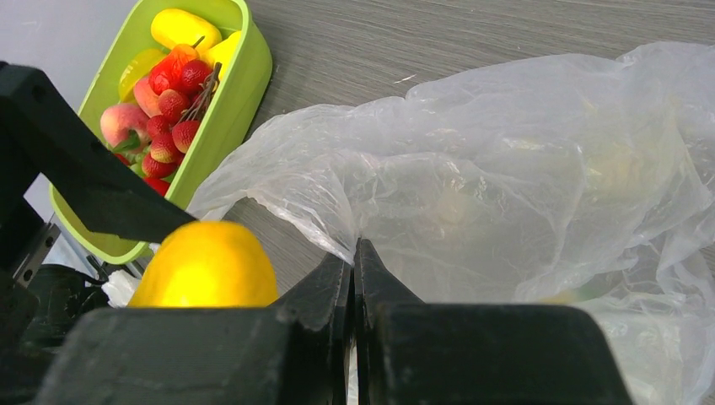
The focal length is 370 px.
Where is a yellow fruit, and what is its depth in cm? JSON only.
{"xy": [209, 270], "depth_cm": 15.9}
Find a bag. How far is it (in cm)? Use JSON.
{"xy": [519, 179], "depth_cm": 24.0}
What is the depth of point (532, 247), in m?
0.25
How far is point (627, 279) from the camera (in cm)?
25.6
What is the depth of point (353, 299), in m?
0.10
